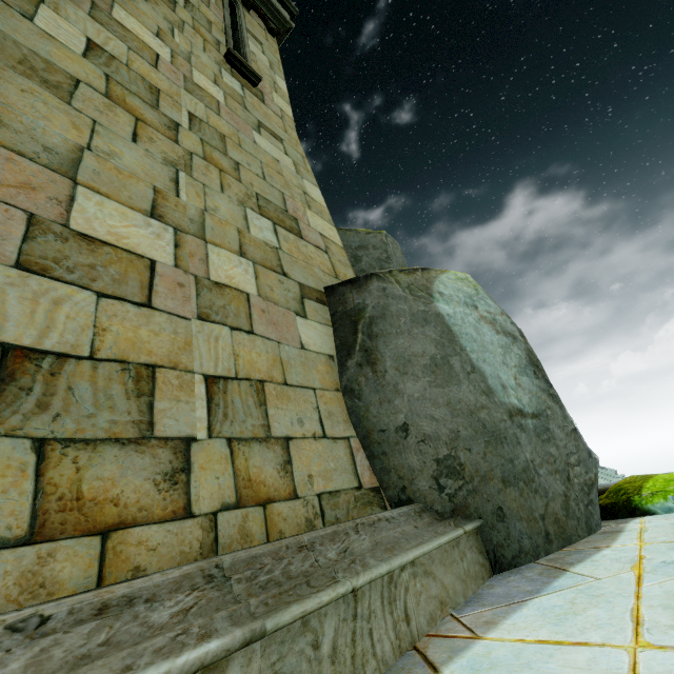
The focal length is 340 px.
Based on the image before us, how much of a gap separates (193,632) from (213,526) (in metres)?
0.45

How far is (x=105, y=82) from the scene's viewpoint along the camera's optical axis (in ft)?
7.52

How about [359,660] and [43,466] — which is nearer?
[43,466]

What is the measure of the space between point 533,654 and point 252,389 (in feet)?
5.16

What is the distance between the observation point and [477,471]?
2447 mm

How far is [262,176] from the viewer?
3350 mm

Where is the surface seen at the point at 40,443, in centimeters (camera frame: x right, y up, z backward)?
(-96, -35, -109)

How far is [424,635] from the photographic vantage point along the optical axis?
150cm

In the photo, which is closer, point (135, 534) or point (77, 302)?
point (135, 534)

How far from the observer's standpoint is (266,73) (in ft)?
16.7

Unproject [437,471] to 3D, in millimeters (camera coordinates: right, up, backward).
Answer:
(707, -944, -2369)

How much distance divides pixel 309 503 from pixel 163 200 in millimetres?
1995

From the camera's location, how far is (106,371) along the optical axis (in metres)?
1.35

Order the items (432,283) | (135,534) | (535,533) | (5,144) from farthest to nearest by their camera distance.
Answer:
(432,283) → (535,533) → (5,144) → (135,534)

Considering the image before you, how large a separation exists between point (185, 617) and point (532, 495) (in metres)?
2.49

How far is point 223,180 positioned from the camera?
277 cm

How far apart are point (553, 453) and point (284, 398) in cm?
236

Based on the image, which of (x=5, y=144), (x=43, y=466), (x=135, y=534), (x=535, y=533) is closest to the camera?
(x=43, y=466)

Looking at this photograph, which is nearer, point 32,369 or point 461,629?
point 32,369

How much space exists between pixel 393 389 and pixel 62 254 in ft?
6.85

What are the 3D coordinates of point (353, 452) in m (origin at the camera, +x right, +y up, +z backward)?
(0.11, -0.76, -2.21)

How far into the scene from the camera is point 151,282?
5.67 feet

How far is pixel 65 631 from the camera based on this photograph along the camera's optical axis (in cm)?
81
